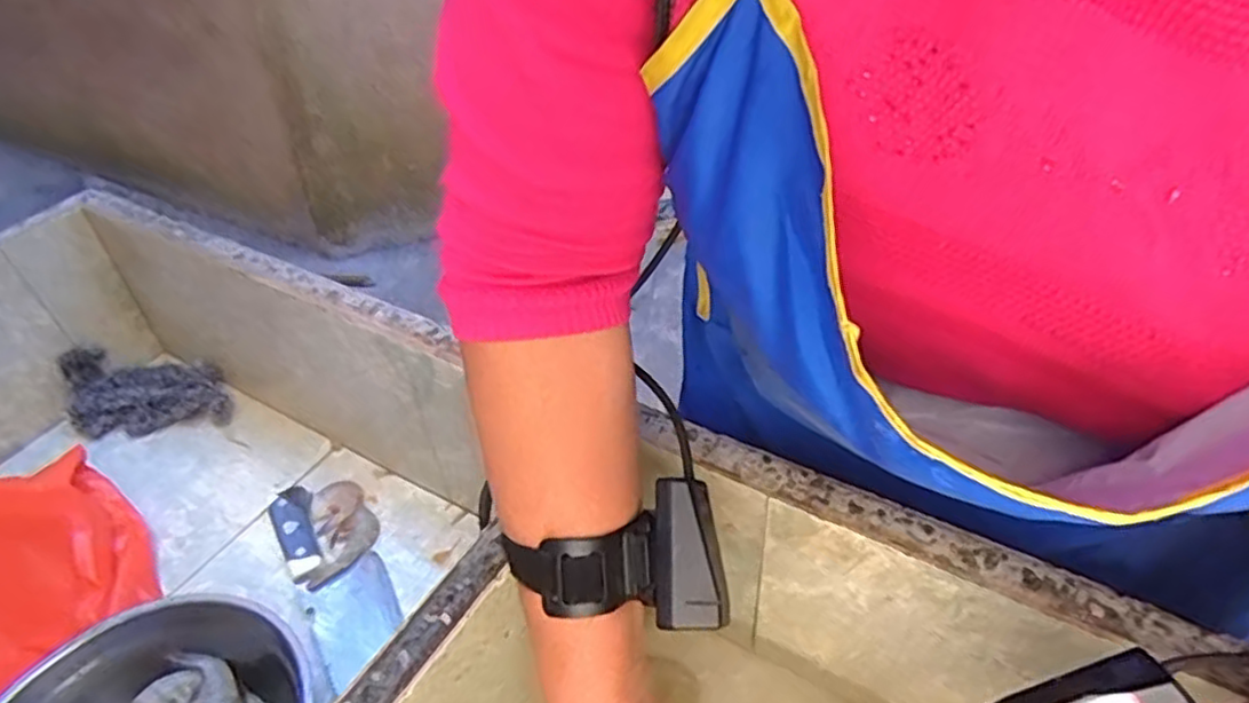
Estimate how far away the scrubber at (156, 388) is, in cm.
77.6
